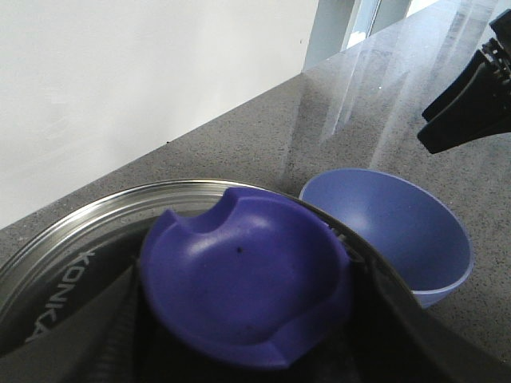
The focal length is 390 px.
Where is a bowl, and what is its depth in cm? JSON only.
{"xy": [412, 229], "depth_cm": 40.2}
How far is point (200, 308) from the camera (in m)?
0.10
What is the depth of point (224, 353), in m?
0.09
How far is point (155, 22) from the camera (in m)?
0.39
